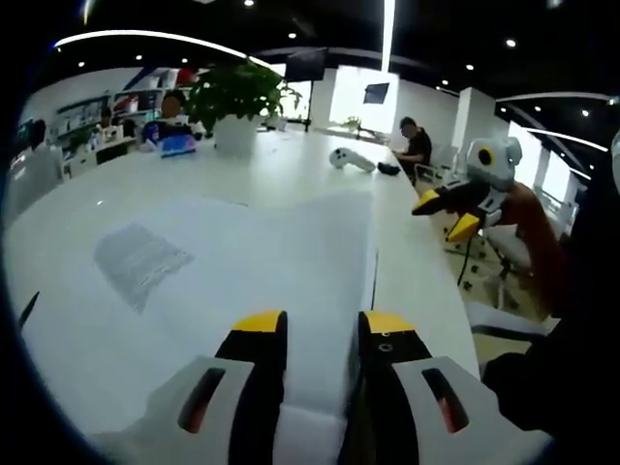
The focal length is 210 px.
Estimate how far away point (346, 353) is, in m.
0.106
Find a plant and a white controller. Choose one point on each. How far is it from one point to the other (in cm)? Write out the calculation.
Plant: pixel (246, 89), depth ≈ 45.1 cm
White controller: pixel (341, 157), depth ≈ 54.3 cm
Gap across the image ≈ 32.5 cm
Depth gap = 54.3 - 45.1 = 9.2 cm
Distance = √(gap across the image² + depth gap²) = √(32.5² + 9.2²) = 33.8 cm
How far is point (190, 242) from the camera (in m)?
0.179
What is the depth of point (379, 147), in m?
1.332
